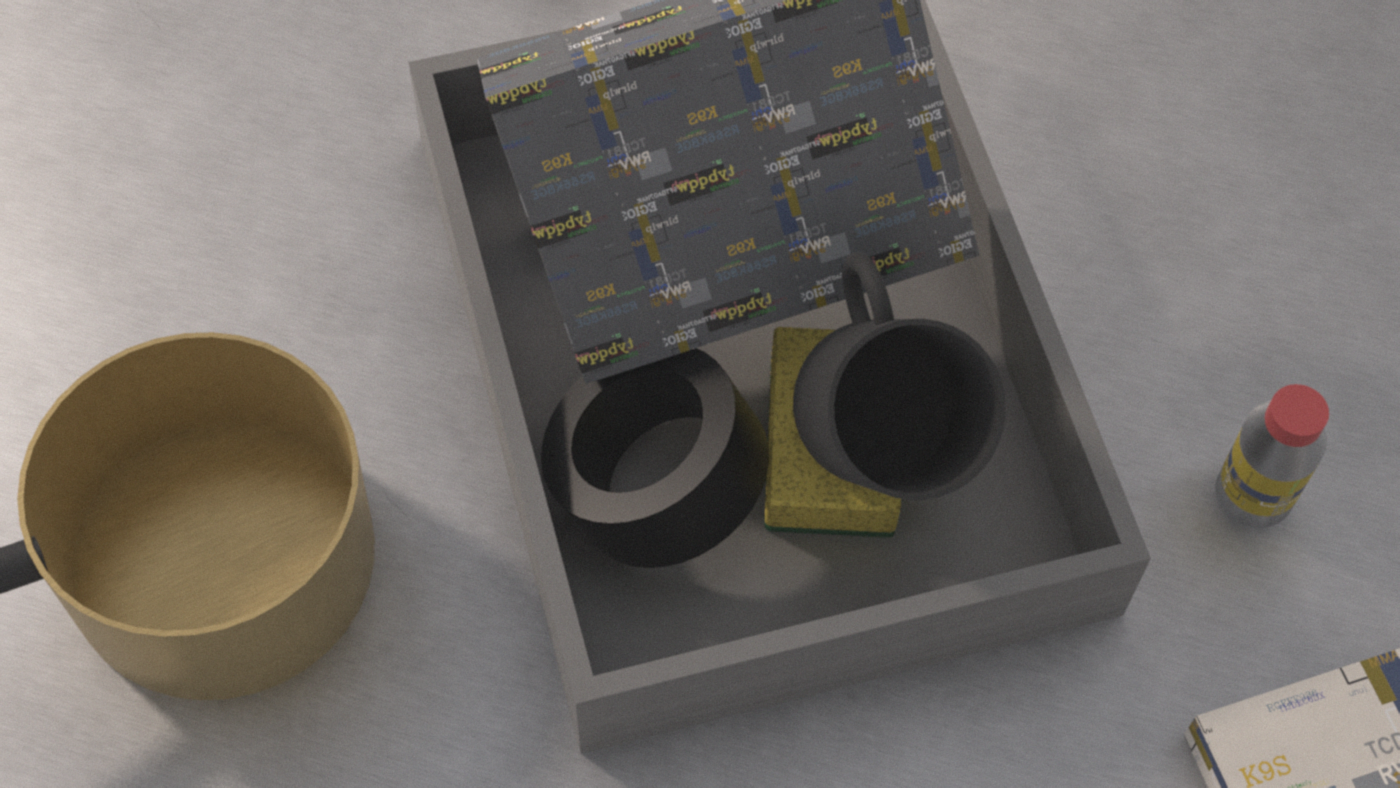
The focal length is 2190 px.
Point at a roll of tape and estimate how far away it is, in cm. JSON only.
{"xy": [678, 500], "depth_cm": 111.1}
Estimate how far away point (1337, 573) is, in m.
1.192
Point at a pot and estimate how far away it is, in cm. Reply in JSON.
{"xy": [198, 515], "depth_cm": 119.3}
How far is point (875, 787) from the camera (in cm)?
113.0
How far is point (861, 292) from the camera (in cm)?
113.6
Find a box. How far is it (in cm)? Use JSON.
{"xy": [725, 165], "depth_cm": 111.3}
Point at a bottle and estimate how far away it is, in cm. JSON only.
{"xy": [1274, 457], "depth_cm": 114.1}
